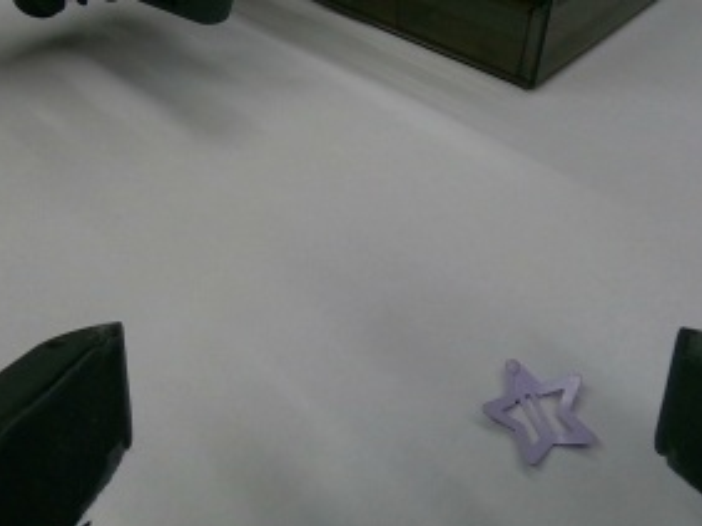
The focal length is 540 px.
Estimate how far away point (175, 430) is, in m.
0.154
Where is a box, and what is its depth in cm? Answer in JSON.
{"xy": [519, 38], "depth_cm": 22.5}
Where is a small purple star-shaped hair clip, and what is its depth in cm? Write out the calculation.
Location: (524, 390)
Opposite edges: (520, 366), (551, 447)
Apparent size = √((551 − 520)² + (447 − 366)²) = 87 px
Real size ≈ 2.4 cm
Depth = focal length × real size / apparent size = 540 × 2.4 / 87 = 14.9 cm
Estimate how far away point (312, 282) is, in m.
0.181
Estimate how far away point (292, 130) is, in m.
0.233
